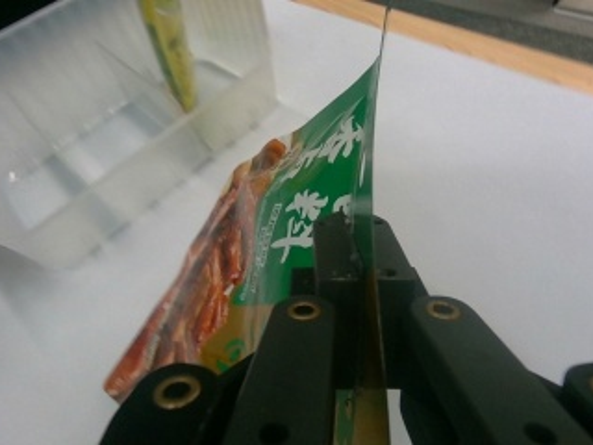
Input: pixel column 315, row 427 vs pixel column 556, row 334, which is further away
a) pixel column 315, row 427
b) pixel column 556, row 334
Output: b
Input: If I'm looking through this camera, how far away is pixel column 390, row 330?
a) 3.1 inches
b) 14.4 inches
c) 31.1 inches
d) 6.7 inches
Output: a
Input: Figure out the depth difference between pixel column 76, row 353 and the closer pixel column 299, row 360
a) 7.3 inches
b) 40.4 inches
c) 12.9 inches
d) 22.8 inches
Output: a
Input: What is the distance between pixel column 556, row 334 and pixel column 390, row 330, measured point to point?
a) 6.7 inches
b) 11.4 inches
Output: a
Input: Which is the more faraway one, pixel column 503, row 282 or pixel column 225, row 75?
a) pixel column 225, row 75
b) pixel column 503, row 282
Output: a
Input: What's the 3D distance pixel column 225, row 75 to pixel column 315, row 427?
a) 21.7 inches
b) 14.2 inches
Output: b
